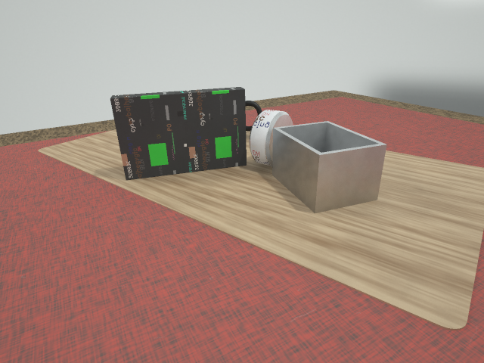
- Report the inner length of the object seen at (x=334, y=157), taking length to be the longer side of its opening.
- Approx. 10.8 cm
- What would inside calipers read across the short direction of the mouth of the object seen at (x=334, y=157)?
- Approx. 7.7 cm
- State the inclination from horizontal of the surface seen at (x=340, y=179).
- Approx. 90 deg
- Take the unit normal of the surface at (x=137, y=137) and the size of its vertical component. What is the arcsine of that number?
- Approx. 0 deg
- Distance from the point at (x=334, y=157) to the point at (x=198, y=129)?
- Approx. 21.0 cm
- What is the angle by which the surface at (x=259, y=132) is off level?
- Approx. 64 deg
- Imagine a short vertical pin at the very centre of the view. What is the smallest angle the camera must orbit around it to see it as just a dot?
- Approx. 65 deg
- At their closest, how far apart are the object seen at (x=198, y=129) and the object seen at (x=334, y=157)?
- Approx. 5.6 cm
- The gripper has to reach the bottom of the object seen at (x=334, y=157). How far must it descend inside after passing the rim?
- Approx. 6.6 cm
